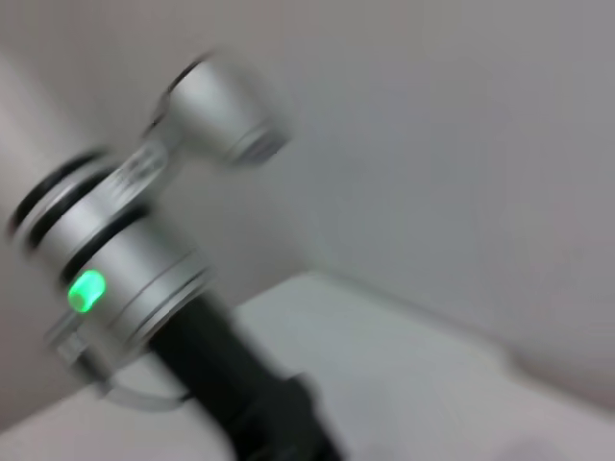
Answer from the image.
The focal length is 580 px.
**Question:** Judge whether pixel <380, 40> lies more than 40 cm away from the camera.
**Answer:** yes

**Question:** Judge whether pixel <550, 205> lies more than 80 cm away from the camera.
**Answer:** no

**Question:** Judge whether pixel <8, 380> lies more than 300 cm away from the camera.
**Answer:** no

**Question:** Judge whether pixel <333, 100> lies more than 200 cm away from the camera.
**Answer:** no

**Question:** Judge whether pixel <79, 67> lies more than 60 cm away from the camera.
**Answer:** yes

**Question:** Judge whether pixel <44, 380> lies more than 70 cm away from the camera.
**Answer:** yes

